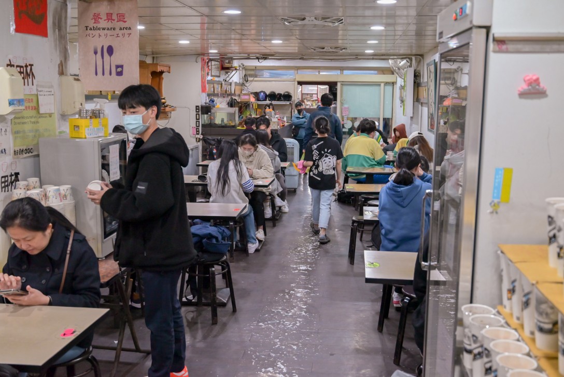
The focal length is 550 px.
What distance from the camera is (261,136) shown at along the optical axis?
25.2ft

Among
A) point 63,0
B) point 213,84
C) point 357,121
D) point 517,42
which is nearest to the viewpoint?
point 517,42

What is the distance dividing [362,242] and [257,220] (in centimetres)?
132

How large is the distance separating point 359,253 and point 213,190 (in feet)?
6.08

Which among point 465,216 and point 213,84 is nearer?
point 465,216

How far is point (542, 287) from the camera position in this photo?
59.8 inches

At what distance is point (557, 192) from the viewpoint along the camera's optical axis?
6.30 feet

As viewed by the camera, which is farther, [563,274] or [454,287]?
[454,287]

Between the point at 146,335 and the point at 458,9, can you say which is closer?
the point at 458,9

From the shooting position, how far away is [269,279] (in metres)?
5.46

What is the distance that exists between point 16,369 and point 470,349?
65.8 inches

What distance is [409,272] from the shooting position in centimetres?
349

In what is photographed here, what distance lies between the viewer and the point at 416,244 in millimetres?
4273

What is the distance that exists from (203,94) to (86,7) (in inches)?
313

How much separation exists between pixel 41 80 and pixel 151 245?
1.76m

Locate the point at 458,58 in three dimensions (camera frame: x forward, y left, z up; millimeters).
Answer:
(2170, -699, 515)

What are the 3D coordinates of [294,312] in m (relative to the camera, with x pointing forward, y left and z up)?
(4.59, -0.11, -1.04)

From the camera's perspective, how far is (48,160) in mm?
3770

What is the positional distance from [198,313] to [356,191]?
267 centimetres

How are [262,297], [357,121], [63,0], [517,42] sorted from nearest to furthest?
[517,42], [63,0], [262,297], [357,121]

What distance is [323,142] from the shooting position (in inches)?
261

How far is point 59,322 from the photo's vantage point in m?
2.38

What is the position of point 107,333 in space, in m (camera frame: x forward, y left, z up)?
(4.09, 1.31, -1.08)
